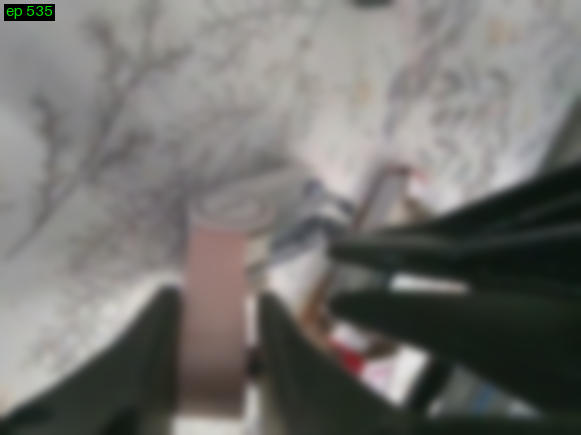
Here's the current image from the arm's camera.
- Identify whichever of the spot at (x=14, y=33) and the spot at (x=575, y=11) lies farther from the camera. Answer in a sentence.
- Of the spot at (x=14, y=33) and the spot at (x=575, y=11), the more distant from the viewpoint is the spot at (x=575, y=11).
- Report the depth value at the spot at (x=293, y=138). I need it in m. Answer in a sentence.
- The depth of the spot at (x=293, y=138) is 0.213 meters.
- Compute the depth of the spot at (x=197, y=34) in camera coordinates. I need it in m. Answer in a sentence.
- From the lens, the spot at (x=197, y=34) is about 0.170 meters away.
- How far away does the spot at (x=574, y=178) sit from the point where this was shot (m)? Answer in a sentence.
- In camera coordinates, the spot at (x=574, y=178) has a depth of 0.173 meters.
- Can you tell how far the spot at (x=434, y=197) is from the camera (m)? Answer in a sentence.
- Along the camera's viewing axis, the spot at (x=434, y=197) is 0.287 meters out.
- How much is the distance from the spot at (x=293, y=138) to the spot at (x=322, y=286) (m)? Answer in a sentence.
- Taking depth into account, the spot at (x=293, y=138) and the spot at (x=322, y=286) are 0.070 meters apart.
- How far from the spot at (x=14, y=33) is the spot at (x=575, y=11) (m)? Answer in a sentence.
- Taking depth into account, the spot at (x=575, y=11) and the spot at (x=14, y=33) are 0.318 meters apart.
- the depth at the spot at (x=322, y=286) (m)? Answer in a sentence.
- The distance from the camera to the spot at (x=322, y=286) is 0.251 meters.
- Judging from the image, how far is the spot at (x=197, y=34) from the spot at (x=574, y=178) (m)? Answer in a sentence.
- The spot at (x=197, y=34) and the spot at (x=574, y=178) are 0.113 meters apart.
